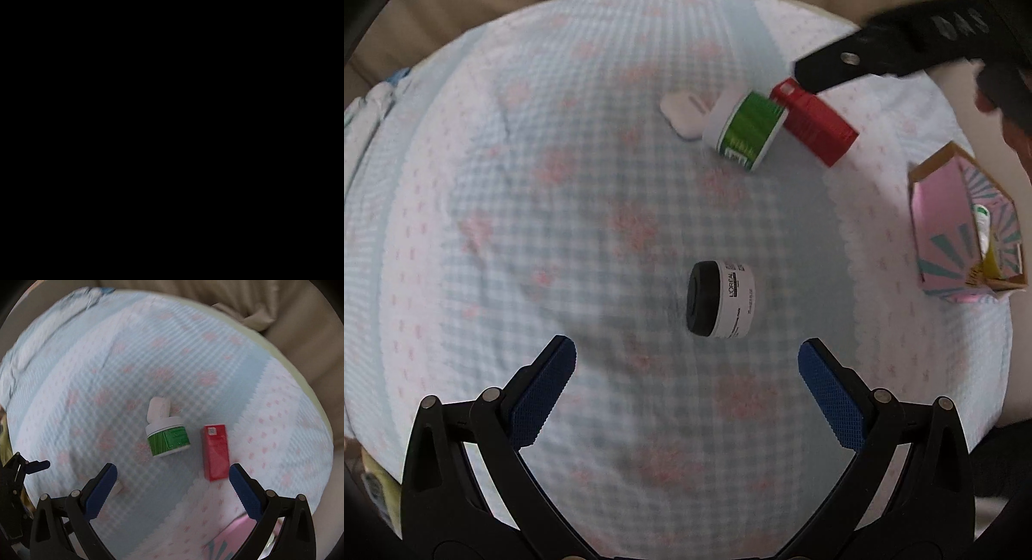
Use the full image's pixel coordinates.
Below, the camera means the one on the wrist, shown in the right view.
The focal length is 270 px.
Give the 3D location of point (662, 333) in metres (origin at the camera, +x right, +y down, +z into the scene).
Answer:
(-0.020, 0.047, 0.201)

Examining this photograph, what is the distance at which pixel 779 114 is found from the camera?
19.0cm

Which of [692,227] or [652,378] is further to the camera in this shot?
[692,227]

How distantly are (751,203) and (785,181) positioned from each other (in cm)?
4.9

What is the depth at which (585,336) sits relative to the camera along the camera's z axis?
0.640ft

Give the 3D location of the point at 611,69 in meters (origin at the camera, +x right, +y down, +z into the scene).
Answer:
(-0.098, -0.257, 0.255)

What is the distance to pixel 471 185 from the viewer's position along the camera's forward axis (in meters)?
0.211

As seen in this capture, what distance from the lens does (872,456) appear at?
0.135 ft

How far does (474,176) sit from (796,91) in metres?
0.376

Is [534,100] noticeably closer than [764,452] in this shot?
No

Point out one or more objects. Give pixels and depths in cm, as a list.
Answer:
- green-labelled white jar [746,125]: 19.7 cm
- black lid [704,298]: 16.8 cm
- red box [814,122]: 22.6 cm
- bedspread [560,216]: 21.3 cm
- small white case [681,112]: 24.4 cm

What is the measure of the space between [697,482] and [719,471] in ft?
0.071

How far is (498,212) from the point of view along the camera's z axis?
208mm

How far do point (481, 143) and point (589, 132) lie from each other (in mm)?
153

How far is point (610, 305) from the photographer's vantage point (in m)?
0.202

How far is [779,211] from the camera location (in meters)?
0.232

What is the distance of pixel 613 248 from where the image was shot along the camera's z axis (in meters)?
0.211

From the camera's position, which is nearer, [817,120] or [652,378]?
[652,378]
